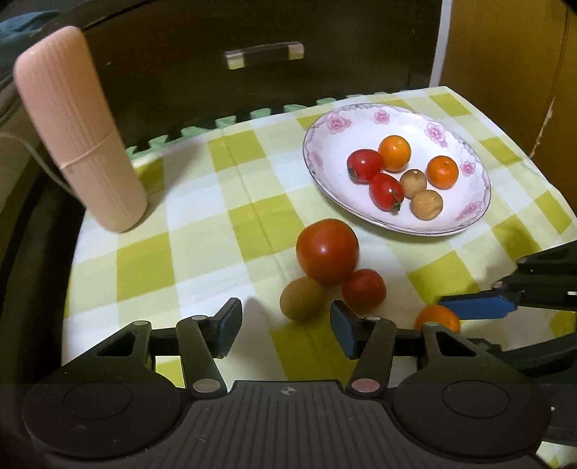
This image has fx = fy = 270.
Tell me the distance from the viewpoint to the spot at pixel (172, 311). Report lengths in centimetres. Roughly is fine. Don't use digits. eighteen centimetres
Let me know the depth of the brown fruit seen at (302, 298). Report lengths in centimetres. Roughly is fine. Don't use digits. sixteen centimetres
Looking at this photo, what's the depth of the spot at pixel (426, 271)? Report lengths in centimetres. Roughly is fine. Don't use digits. nineteen centimetres
